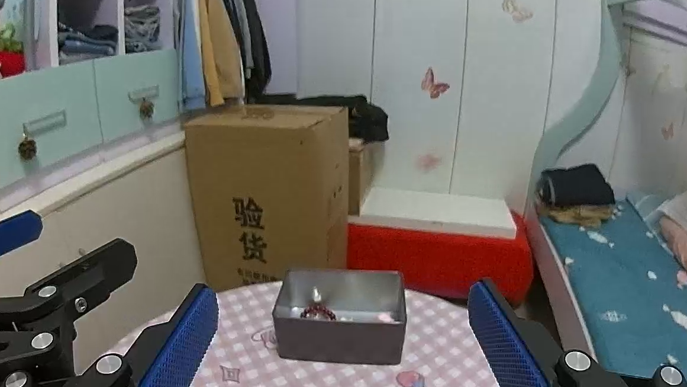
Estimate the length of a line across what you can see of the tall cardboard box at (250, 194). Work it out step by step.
Real size ≈ 52.2 cm
Endpoints: (193, 204), (347, 180)
Apparent size = √((347 - 193)² + (204 - 180)²) = 156 px
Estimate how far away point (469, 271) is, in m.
1.394
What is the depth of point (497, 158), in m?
1.554
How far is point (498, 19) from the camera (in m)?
1.324
